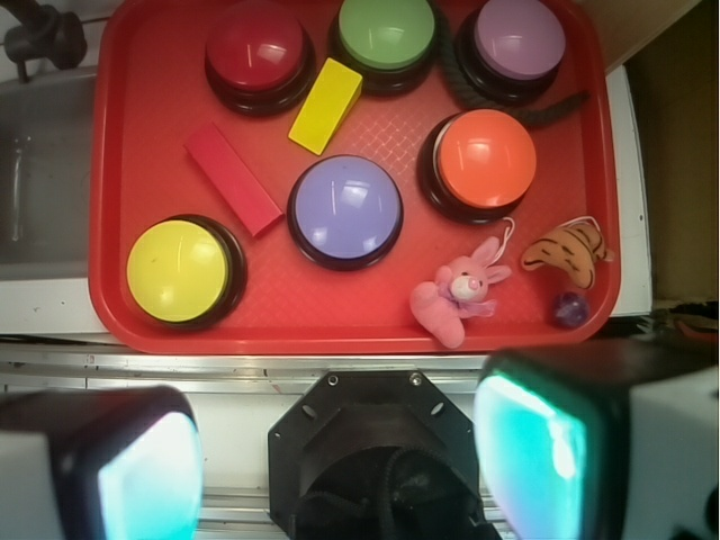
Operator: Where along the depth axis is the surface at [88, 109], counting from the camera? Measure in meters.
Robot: About 0.290m from the camera.
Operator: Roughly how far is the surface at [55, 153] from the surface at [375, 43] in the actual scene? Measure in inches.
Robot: Approximately 10.7in.
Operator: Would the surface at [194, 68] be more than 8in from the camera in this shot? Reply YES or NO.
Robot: YES
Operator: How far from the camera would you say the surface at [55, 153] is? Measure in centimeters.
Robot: 28.9cm from the camera.
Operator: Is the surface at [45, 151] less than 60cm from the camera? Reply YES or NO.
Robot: YES
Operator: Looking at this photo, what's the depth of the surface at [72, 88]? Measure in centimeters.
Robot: It's about 28.9cm away.
